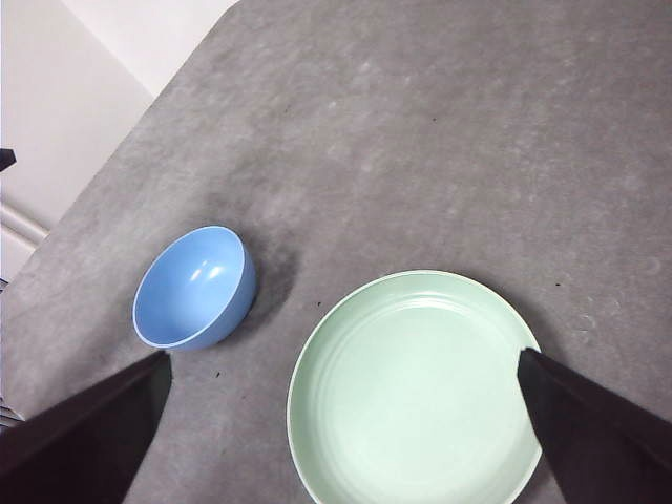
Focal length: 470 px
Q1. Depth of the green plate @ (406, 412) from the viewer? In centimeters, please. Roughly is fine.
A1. 36

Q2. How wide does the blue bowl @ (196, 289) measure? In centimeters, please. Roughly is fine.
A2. 13

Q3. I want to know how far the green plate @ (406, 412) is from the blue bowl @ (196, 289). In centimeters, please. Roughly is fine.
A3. 28

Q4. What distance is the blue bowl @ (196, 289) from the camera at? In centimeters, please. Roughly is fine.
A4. 53

